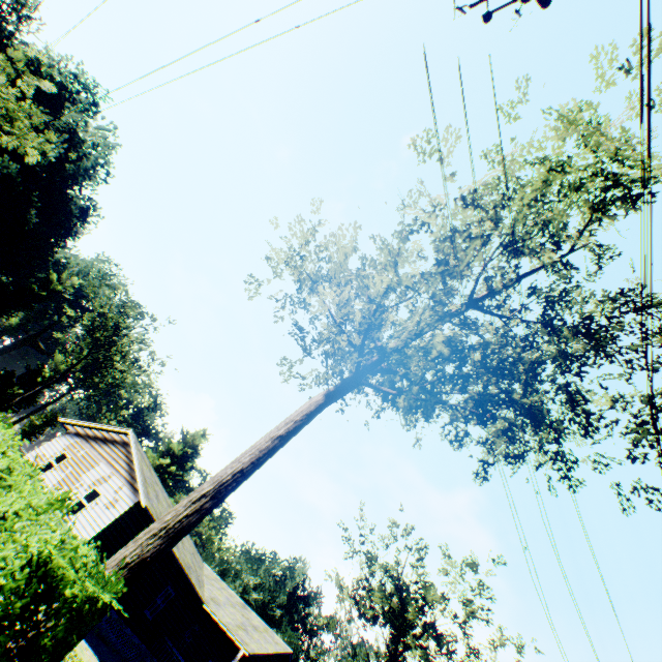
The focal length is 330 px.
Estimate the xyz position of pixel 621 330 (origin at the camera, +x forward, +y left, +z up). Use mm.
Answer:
(11438, -10026, 18)

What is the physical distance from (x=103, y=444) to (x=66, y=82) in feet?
226

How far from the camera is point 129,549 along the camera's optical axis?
616 cm

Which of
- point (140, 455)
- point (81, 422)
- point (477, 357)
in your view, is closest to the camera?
point (477, 357)

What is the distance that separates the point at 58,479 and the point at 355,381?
2032 cm

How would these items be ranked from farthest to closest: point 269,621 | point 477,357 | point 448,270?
point 269,621, point 477,357, point 448,270

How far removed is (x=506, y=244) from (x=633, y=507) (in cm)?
880

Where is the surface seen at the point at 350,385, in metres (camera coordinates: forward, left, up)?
(10.57, -0.61, -1.73)

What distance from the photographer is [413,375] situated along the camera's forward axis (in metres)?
18.2

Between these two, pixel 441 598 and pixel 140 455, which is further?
pixel 441 598

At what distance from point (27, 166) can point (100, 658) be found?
5665cm

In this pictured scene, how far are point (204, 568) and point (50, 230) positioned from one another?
52.8 m

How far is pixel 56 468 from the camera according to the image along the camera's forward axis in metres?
20.3

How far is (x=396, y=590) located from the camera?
97.4 ft

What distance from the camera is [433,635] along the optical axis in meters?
28.3

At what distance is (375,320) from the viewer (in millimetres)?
10516

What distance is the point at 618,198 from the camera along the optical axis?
8516 millimetres

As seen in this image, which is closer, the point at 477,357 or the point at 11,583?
the point at 11,583

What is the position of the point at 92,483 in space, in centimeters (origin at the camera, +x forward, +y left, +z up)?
(1892, 1363, -872)

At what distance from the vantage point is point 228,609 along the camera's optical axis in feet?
74.1

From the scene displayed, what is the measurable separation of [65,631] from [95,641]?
1939cm

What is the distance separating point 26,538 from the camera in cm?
386

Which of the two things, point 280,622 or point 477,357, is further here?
point 280,622
